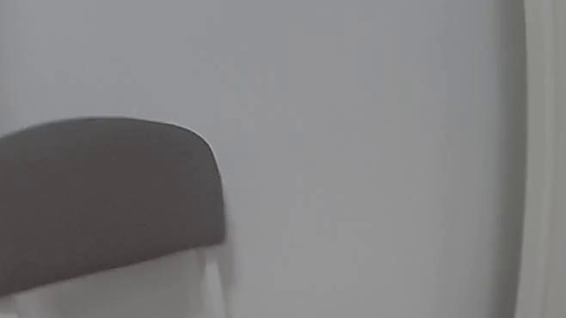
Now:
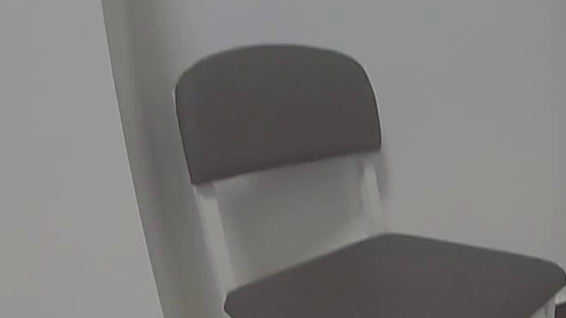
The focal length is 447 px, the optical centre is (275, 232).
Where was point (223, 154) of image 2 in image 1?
[24, 258]
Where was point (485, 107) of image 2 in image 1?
[349, 189]
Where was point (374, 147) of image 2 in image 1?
[218, 239]
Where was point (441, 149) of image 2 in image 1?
[298, 236]
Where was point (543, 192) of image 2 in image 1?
[407, 276]
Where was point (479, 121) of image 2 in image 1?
[342, 205]
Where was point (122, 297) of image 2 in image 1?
out of view
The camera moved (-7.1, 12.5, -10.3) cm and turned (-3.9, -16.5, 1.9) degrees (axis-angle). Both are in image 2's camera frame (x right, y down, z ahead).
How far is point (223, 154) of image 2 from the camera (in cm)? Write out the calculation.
In image 1: (24, 258)
Lens distortion: too large to triangulate
Estimated depth ≈ 66.0 cm
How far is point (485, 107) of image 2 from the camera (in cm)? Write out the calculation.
In image 1: (349, 189)
Lens distortion: too large to triangulate
Estimated depth ≈ 93.7 cm
